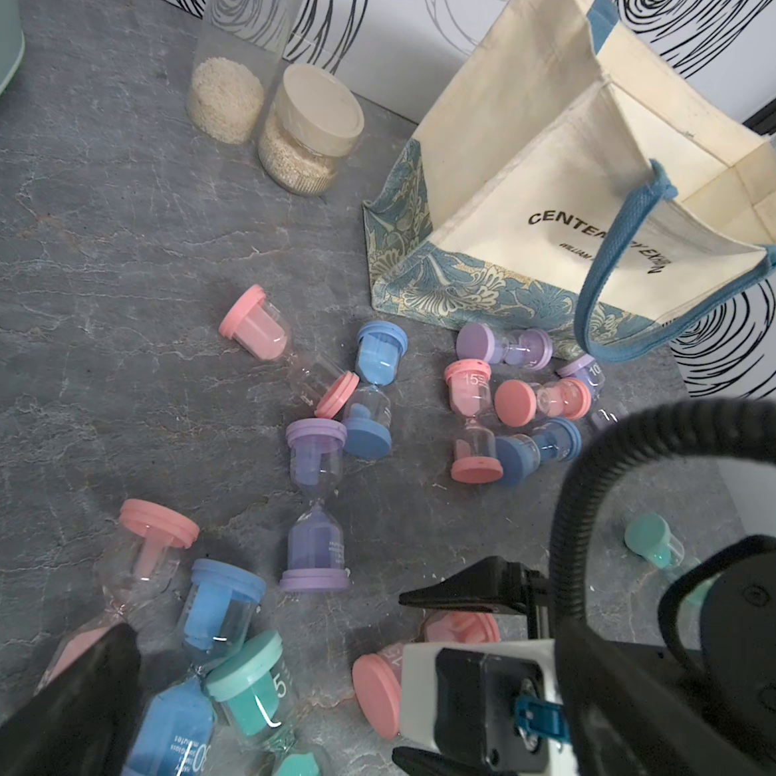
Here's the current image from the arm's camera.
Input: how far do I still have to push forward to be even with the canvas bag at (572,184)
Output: 286 millimeters.
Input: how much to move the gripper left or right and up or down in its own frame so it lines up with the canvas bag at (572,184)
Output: 166 millimeters to the right, then 61 millimeters up.
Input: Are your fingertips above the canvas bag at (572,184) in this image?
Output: No.
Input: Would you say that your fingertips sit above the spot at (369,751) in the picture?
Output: Yes.
